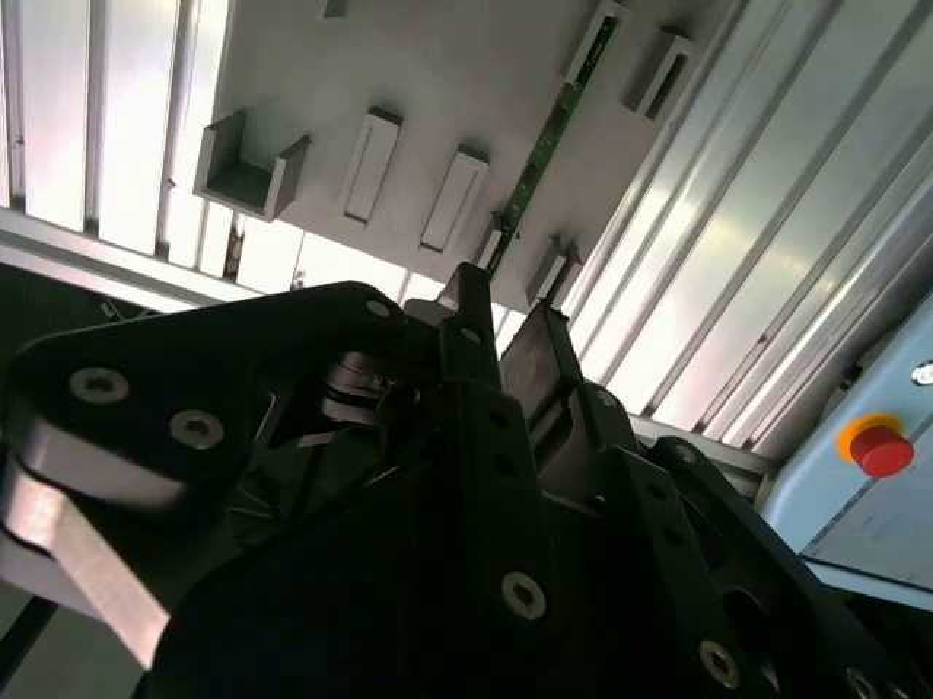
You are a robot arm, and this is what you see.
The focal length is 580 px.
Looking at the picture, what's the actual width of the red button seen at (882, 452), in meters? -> Looks like 0.029 m.
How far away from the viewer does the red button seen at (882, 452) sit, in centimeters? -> Looks like 32.1 cm.
